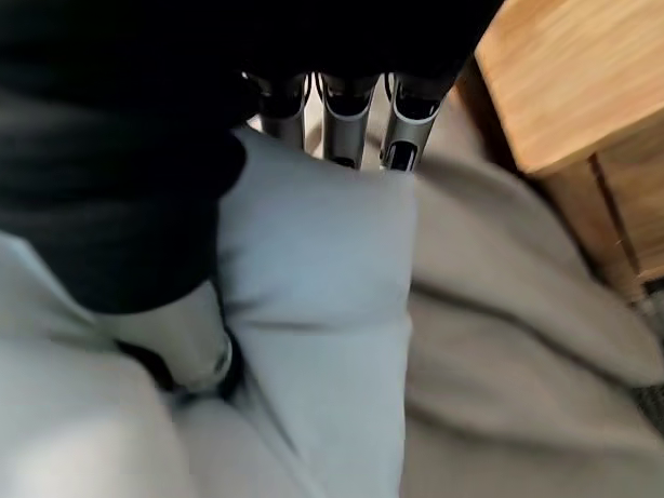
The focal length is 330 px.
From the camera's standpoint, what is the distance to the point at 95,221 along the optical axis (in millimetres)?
50

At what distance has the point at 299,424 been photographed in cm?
8.5

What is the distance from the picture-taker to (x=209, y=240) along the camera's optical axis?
65mm

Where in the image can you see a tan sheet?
(522, 348)

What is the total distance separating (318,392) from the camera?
8.8 cm

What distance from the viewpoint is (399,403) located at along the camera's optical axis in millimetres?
95

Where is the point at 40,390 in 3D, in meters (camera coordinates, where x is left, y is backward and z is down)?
(0.053, -0.056, 0.026)

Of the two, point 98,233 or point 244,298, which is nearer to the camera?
point 98,233

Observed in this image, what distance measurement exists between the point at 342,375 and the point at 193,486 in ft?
0.142

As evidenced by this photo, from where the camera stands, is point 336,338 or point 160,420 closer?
point 160,420

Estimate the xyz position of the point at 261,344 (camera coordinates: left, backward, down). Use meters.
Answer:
(0.019, -0.086, 0.026)

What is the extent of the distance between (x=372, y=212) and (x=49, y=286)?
75 mm

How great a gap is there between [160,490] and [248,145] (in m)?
0.078

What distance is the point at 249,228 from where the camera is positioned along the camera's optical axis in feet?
0.272

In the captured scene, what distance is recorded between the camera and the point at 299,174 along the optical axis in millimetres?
87

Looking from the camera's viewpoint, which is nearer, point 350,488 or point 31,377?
point 31,377

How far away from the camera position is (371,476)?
0.090m
